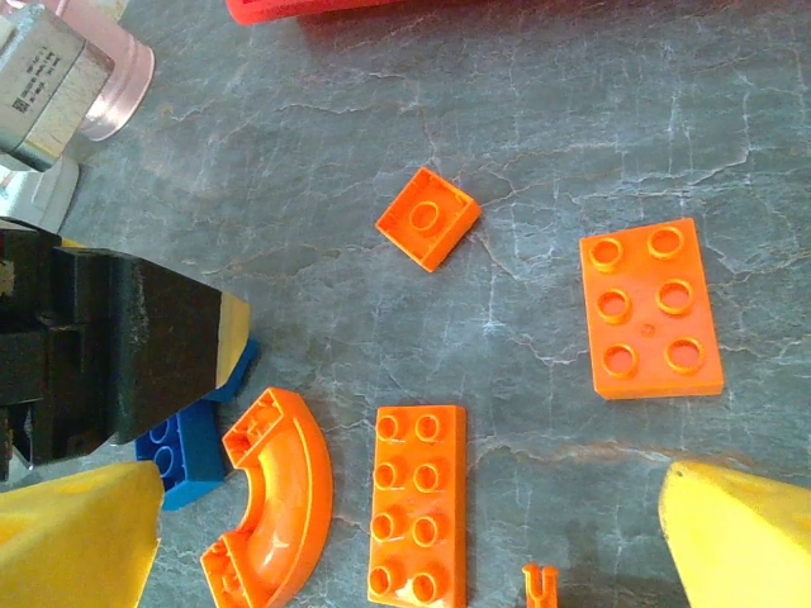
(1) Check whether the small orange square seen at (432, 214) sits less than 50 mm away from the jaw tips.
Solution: no
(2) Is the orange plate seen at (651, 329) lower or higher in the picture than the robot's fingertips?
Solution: higher
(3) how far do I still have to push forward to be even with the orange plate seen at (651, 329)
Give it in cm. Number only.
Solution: 4.9
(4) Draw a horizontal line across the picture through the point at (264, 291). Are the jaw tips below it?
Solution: yes
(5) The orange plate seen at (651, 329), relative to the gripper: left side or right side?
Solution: right
